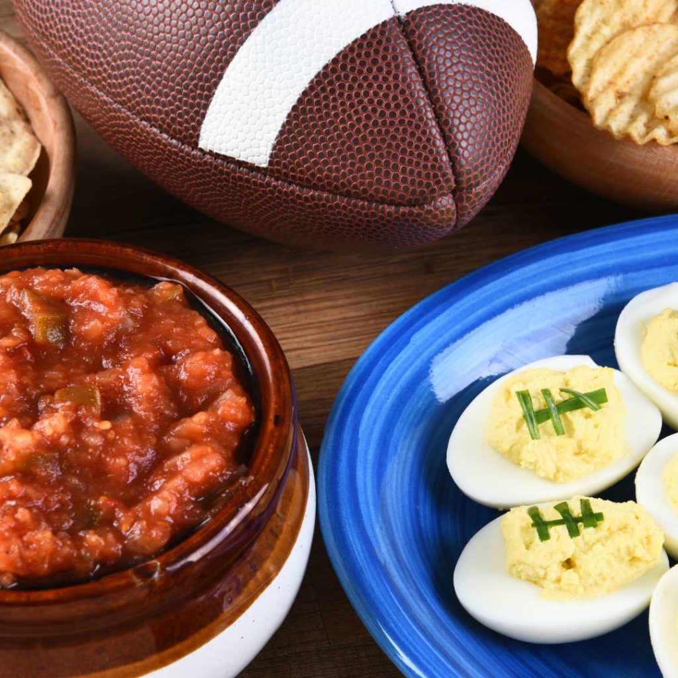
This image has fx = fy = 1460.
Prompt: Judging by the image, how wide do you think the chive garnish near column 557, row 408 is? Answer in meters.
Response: 0.013

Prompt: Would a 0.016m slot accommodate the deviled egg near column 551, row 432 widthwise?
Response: no

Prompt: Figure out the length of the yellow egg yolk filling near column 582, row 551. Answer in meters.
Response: 0.040

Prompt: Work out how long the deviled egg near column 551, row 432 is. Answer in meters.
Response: 0.058

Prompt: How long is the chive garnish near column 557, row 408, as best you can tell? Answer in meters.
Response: 0.024

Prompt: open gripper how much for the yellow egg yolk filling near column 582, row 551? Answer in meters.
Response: 0.026

